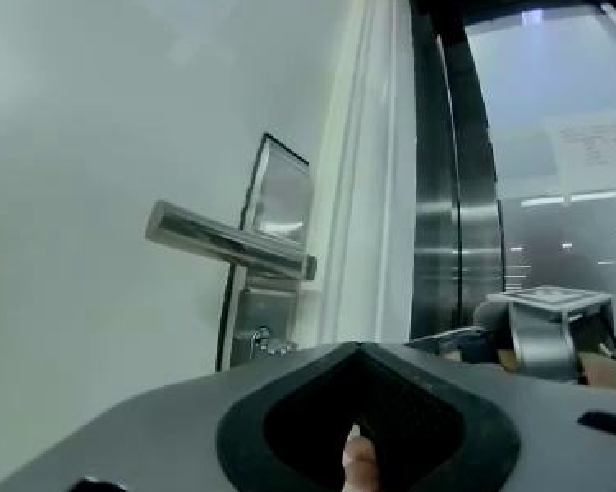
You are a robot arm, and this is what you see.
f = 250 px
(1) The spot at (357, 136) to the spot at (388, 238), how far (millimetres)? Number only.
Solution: 147
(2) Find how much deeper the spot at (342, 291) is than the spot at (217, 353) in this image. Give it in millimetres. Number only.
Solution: 75
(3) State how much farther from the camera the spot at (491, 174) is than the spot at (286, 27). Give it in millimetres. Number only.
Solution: 252
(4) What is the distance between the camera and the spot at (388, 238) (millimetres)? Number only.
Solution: 324
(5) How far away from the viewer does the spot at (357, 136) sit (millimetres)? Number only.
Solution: 313
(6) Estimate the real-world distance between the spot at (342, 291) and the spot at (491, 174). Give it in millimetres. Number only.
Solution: 539
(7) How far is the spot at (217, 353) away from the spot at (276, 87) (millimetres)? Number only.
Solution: 275
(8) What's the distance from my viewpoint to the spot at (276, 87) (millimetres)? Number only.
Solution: 250
